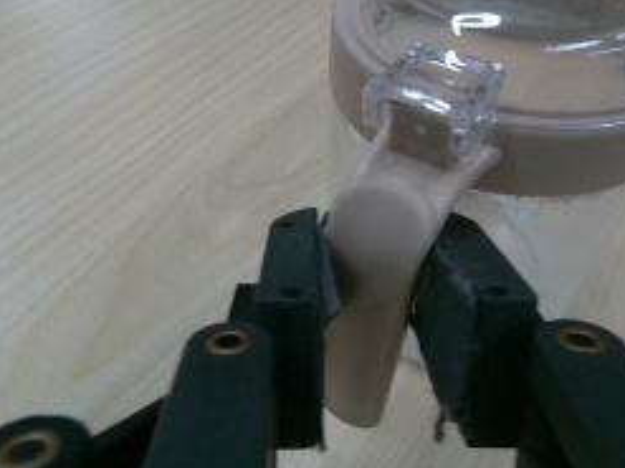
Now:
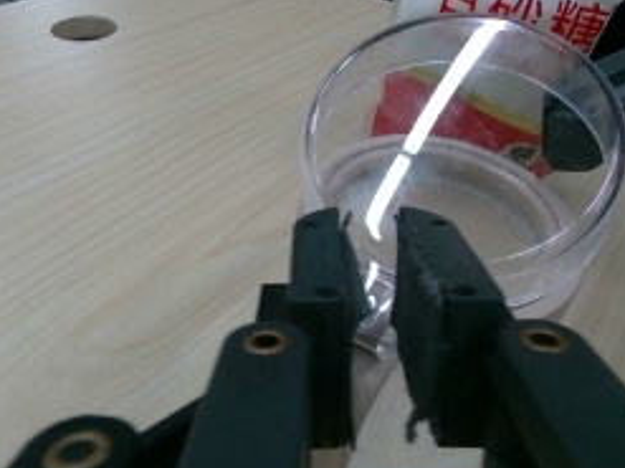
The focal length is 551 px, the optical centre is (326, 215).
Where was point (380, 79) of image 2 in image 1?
out of view
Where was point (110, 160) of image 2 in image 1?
[208, 25]
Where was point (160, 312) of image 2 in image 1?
[303, 149]
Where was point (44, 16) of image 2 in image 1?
out of view
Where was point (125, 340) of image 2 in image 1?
[276, 174]
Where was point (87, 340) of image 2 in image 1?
[238, 177]
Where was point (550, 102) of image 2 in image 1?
out of view
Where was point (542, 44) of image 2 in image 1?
out of view
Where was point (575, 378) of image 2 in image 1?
on the gripper
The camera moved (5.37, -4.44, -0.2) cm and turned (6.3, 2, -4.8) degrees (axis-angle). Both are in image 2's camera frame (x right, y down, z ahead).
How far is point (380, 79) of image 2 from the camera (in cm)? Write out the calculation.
Match in image 1: out of view, so can't triangulate
Estimated depth ≈ 15.3 cm
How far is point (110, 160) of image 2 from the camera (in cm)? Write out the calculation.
Match in image 1: (208, 25)
Lens distortion: small
Without the rotation = (208, 25) rotated by (-6.3, -2, 4.8) degrees = (205, 80)
Disparity in x = 205 - 110 = 95 px
Pixels from centre = 205 - 326 = -121 px
Depth = (focal length × move right - pixels from centre × move ahead) / disparity = (551 × 5.37 - (-121) × (-0.2)) / 95 = (2958.87 - 24.2) / 95 = 2934.67 / 95 = 30.9 cm
